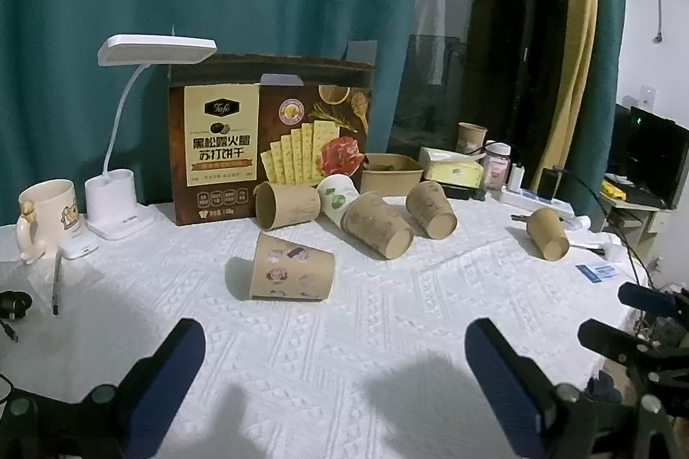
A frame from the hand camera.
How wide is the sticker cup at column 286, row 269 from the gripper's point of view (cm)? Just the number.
5.8
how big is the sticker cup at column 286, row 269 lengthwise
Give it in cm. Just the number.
8.4
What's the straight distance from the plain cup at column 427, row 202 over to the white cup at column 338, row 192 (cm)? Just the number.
14.6
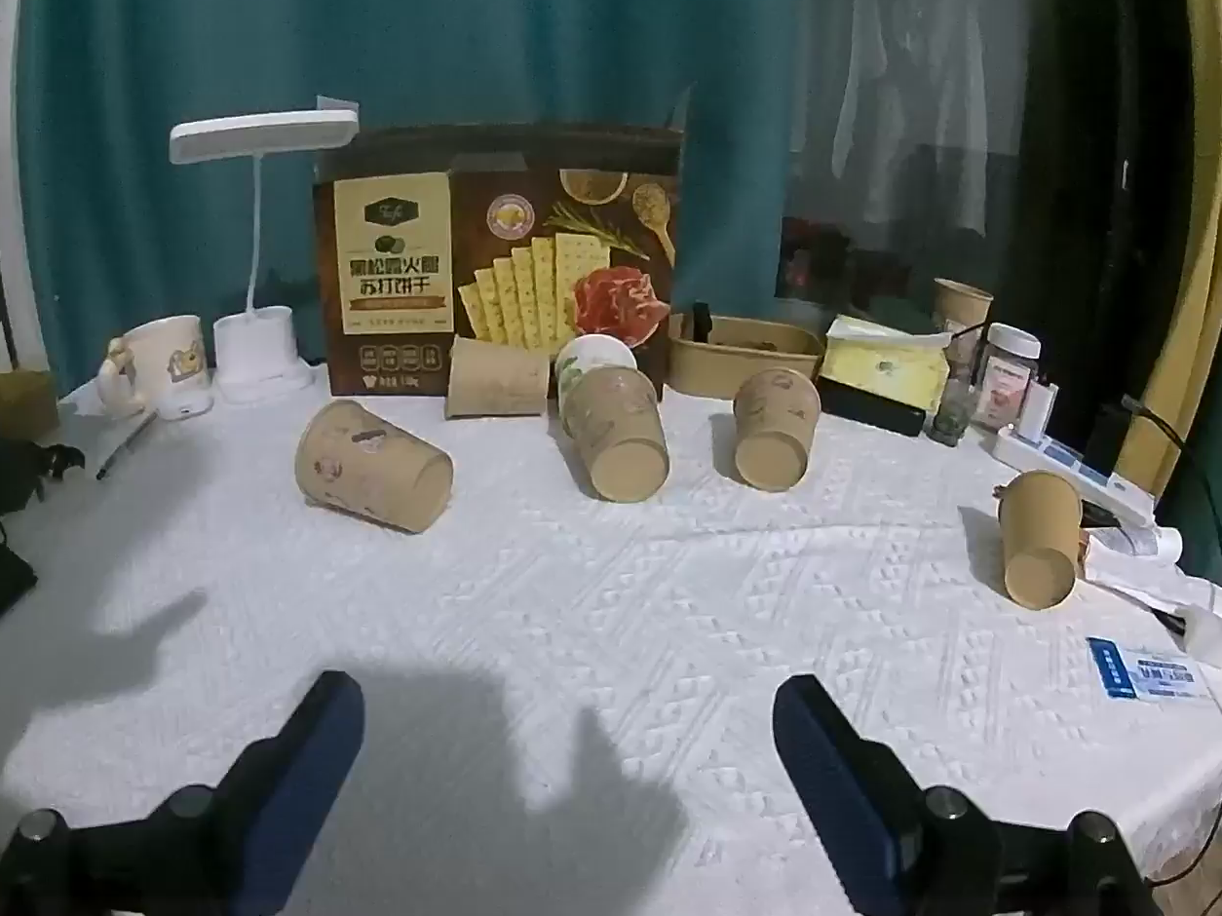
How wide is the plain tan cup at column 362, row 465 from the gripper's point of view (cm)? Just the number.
6.0
